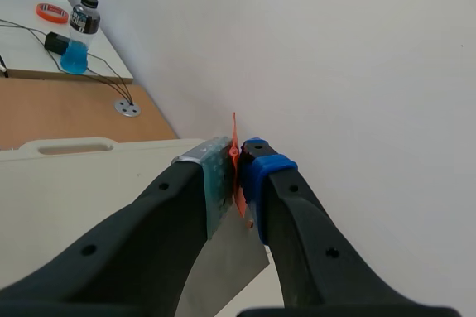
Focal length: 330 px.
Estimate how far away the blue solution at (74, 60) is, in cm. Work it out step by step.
Physical span ≈ 9.0 cm
Endpoints: (74, 40), (74, 73)
Span in pixels = 73 − 40 = 33 px
Depth = focal length × physical span ÷ span in pixels = 330 × 9.0 ÷ 33 = 90.0 cm
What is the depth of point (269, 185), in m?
0.098
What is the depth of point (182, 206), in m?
0.090
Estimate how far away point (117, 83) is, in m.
1.013
